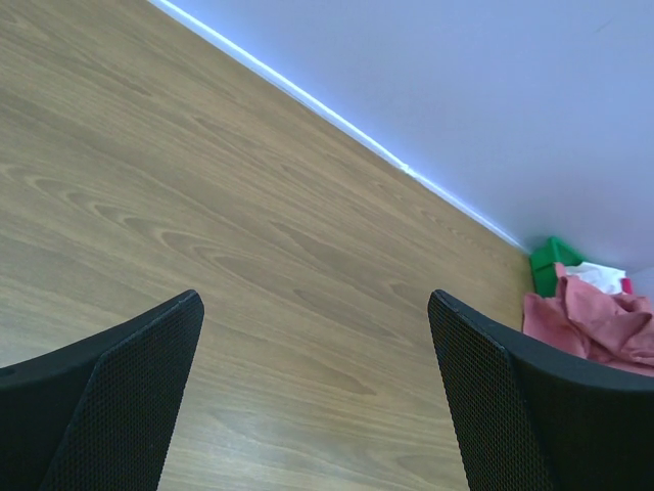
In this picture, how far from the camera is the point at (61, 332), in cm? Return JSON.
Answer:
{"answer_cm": 31.1}
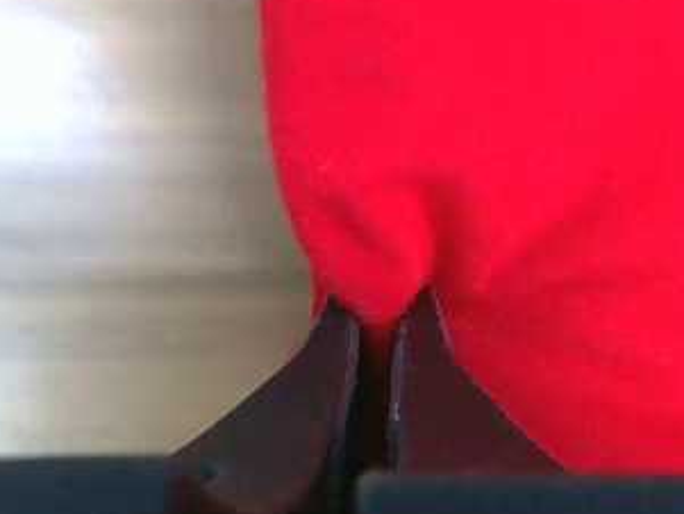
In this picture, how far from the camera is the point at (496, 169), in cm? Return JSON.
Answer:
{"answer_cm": 14.7}
